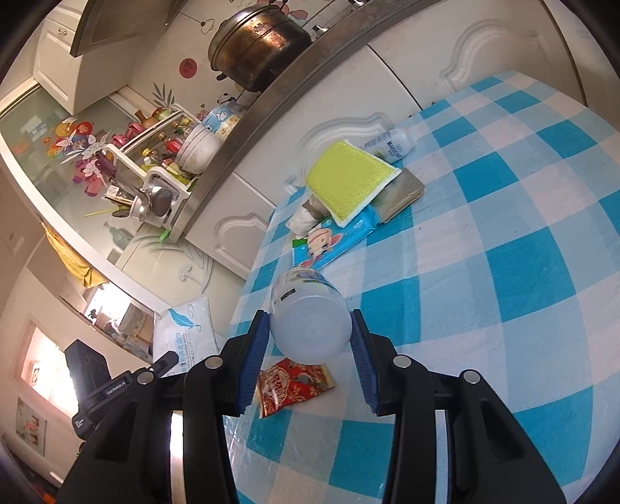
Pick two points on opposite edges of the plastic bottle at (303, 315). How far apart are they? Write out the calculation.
Physical span ~ 3.7 cm
Edge pixels: (270, 315), (350, 315)
Apparent span = 350 - 270 = 80 px
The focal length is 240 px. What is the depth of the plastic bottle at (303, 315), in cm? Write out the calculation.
Depth = focal length * physical span / apparent span = 240 * 3.7 / 80 = 11.1 cm
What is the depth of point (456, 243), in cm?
16.1
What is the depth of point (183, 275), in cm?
82.4
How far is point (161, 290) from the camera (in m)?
0.741
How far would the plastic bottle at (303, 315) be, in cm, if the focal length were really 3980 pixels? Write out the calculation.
Depth = focal length * physical span / apparent span = 3980 * 3.7 / 80 = 184.1 cm
